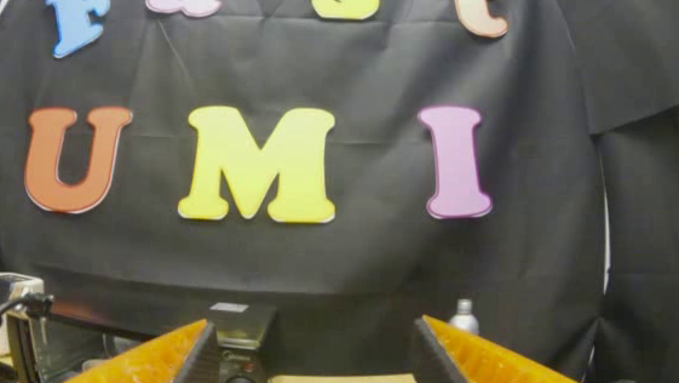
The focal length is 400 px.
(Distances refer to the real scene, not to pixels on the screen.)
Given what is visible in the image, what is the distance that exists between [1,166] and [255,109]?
679mm

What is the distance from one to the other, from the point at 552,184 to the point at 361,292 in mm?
561

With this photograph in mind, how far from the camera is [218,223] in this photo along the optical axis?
2.633 feet

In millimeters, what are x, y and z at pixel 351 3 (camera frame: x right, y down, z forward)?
(42, -576, 941)

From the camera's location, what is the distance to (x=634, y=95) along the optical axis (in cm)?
73.5

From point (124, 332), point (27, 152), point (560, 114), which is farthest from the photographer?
point (560, 114)

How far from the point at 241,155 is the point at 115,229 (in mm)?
348

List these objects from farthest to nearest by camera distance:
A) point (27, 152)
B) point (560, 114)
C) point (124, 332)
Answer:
point (560, 114) → point (27, 152) → point (124, 332)

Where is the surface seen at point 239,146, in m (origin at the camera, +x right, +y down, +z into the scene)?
(-0.223, -0.114, 0.841)

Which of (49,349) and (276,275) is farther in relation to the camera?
(276,275)

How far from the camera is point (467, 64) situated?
933mm

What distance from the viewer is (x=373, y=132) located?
0.876 metres

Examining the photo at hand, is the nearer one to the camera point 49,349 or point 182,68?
point 49,349

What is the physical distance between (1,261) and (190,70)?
2.447 ft

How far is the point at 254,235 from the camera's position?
2.647ft

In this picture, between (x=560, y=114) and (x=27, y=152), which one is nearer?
(x=27, y=152)

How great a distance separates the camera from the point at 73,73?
0.786 m

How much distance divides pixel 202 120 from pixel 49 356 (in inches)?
25.66

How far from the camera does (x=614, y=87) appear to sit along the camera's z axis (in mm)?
807

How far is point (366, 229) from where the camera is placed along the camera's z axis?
833 mm

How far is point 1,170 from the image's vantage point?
2.256 feet

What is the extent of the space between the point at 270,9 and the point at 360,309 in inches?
34.35

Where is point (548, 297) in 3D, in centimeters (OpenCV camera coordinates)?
(52.2, 30.0, 83.2)
